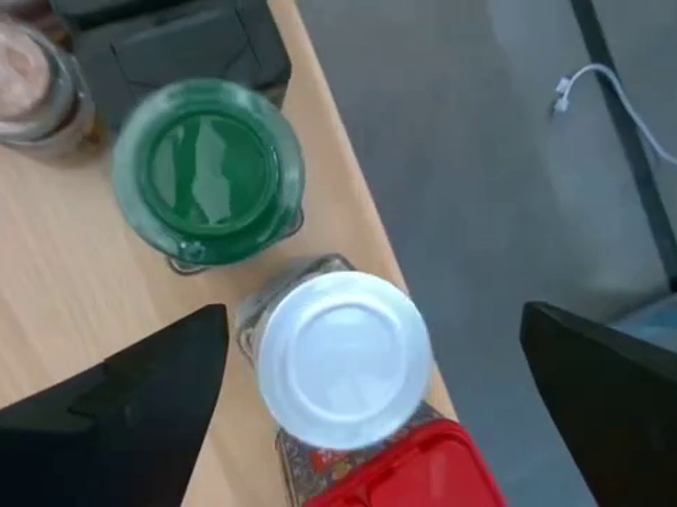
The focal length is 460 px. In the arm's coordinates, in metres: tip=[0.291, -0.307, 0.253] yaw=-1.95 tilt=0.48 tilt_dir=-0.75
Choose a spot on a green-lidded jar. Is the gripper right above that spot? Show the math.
Green-lidded jar: pixel (208, 172)
Spot straight below the gripper: (373, 325)
Gap right in the image ≈ -0.040 m
Gap up in the image ≈ 0.036 m
Image right, in the arm's axes = (cos(yaw), sin(yaw)) = (cos(-1.95), sin(-1.95)) = (-0.370, -0.929)
Image up, in the arm's axes = (-sin(yaw), cos(yaw)) = (0.929, -0.370)
Move = gap right * image right + gap up * image up = -0.040 * (-0.370, -0.929) + 0.036 * (0.929, -0.370) = (0.048, 0.024) m
New position = tip + move = (0.291, -0.307) + (0.048, 0.024) = (0.339, -0.283) m
Distance to move = sqrt(0.048^2 + 0.024^2) = 0.054 m
Lined up (within 0.02 m)? 0.054 >= 0.02, so no
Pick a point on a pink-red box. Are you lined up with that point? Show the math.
Pink-red box: pixel (413, 472)
Spot straight below the gripper: (373, 325)
Gap right in the image ≈ 0.021 m
Gap up in the image ≈ -0.048 m
Image right, in the arm's axes = (cos(yaw), sin(yaw)) = (cos(-1.95), sin(-1.95)) = (-0.370, -0.929)
Image up, in the arm's axes = (-sin(yaw), cos(yaw)) = (0.929, -0.370)
Move = gap right * image right + gap up * image up = 0.021 * (-0.370, -0.929) + (-0.048) * (0.929, -0.370) = (-0.052, -0.002) m
New position = tip + move = (0.291, -0.307) + (-0.052, -0.002) = (0.239, -0.309) m
Distance to move = sqrt((-0.052)^2 + (-0.002)^2) = 0.052 m
Lined up (within 0.02 m)? 0.052 >= 0.02, so no
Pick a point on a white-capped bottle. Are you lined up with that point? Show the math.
White-capped bottle: pixel (343, 351)
Spot straight below the gripper: (373, 325)
Gap right in the image ≈ -0.007 m
Gap up in the image ≈ -0.006 m
Image right, in the arm's axes = (cos(yaw), sin(yaw)) = (cos(-1.95), sin(-1.95)) = (-0.370, -0.929)
Image up, in the arm's axes = (-sin(yaw), cos(yaw)) = (0.929, -0.370)
Move = gap right * image right + gap up * image up = -0.007 * (-0.370, -0.929) + (-0.006) * (0.929, -0.370) = (-0.003, 0.009) m
New position = tip + move = (0.291, -0.307) + (-0.003, 0.009) = (0.288, -0.298) m
Distance to move = sqrt((-0.003)^2 + 0.009^2) = 0.009 m
Lined up (within 0.02 m)? 0.009 < 0.02, so yes
